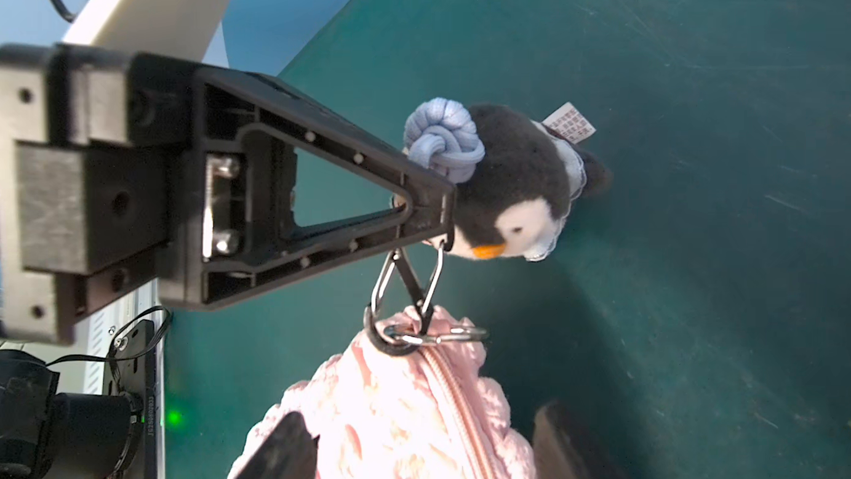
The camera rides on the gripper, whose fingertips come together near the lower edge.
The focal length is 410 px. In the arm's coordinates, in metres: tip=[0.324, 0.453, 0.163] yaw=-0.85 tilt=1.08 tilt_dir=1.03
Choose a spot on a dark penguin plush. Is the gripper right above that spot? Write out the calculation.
Dark penguin plush: pixel (517, 186)
Where the gripper would land: (561, 456)
Gap right in the image ≈ 0.021 m (as if seen from straight overhead; perspective puts the point's pixel left of the landing spot)
Gap up in the image ≈ 0.083 m
Image right, in the arm's axes = (cos(yaw), sin(yaw)) = (cos(-0.85), sin(-0.85)) = (0.660, -0.751)
Image up, in the arm's axes = (-sin(yaw), cos(yaw)) = (0.751, 0.660)
Move = gap right * image right + gap up * image up = 0.021 * (0.660, -0.751) + 0.083 * (0.751, 0.660) = (0.076, 0.039) m
Target = tip + move = (0.324, 0.453) + (0.076, 0.039) = (0.400, 0.492) m
Distance to move = sqrt(0.076^2 + 0.039^2) = 0.085 m
Lined up (within 0.02 m)? 0.085 >= 0.02, so no
